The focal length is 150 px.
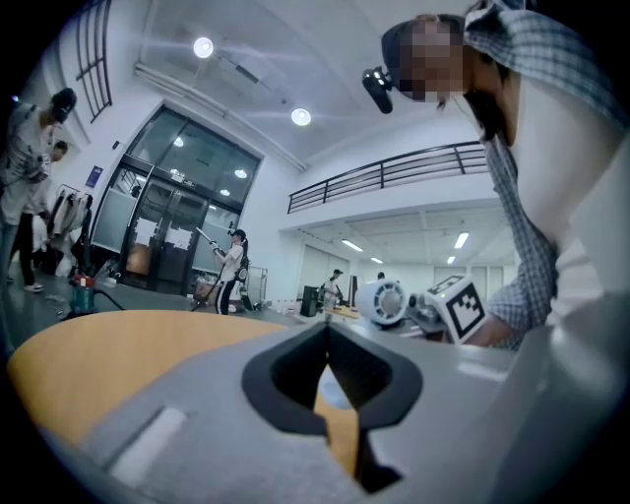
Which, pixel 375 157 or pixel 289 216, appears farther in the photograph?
pixel 289 216

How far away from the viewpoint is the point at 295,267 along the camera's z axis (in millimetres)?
3148

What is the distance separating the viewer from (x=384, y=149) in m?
1.891

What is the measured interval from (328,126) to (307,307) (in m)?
3.484

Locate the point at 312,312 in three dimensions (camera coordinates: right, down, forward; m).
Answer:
(-0.039, 1.266, 2.908)

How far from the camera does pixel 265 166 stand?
2671 mm

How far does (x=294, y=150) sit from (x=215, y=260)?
8.967ft

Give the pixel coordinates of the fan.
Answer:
(384,303)

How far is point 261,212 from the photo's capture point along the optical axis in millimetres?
2664

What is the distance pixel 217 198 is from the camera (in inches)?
88.30

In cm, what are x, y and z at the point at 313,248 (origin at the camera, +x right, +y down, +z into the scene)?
(-2.3, -4.9, 351.4)

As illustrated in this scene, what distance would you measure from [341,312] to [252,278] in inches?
63.17

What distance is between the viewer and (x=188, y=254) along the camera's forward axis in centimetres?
195.9

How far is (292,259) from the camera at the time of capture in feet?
10.180

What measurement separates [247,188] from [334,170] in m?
1.685

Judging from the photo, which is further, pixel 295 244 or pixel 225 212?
pixel 295 244

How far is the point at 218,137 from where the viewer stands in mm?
2060

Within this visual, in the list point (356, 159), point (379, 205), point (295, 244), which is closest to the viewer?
point (379, 205)
